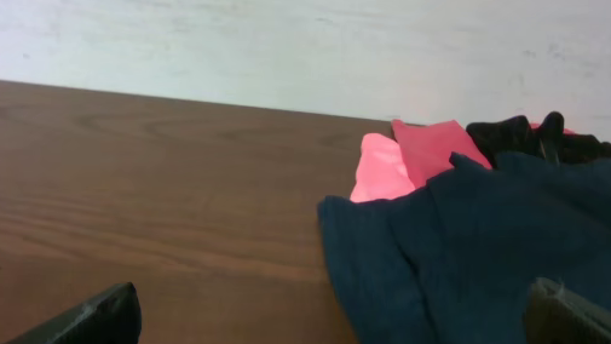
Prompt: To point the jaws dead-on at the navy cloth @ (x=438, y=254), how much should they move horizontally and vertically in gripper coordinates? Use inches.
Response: Move the gripper 3.5 in to the right and 5.0 in down.

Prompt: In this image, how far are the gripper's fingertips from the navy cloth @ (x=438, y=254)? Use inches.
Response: My estimate: 9.9 in.

